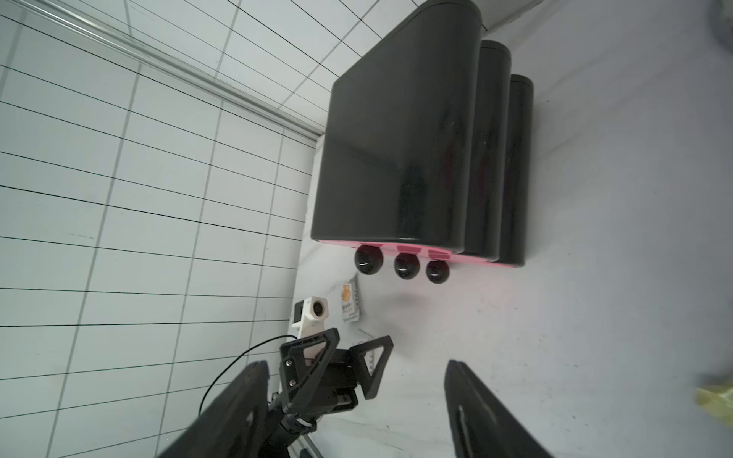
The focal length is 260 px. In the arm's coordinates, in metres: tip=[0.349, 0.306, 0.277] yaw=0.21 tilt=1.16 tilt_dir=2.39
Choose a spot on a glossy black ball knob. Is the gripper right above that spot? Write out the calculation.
Glossy black ball knob: at (367, 256)
Spot straight below the gripper: (577, 357)
Error right in the picture ≈ -0.121 m
Error up in the picture ≈ 0.090 m
Picture right, in the arm's axes = (cos(yaw), sin(yaw)) = (cos(0.21), sin(0.21)) = (0.978, 0.208)
Picture up, in the arm's axes = (-sin(yaw), cos(yaw)) = (-0.208, 0.978)
Move = error right × picture right + error up × picture up = -0.121 × (0.978, 0.208) + 0.090 × (-0.208, 0.978) = (-0.137, 0.063) m
Goal = tip + move = (0.349, 0.306) + (-0.137, 0.063) = (0.212, 0.369) m
Distance to move = √((-0.137)² + 0.063²) = 0.151 m
Lined up (within 0.02 m)? 0.151 ≥ 0.02, so no
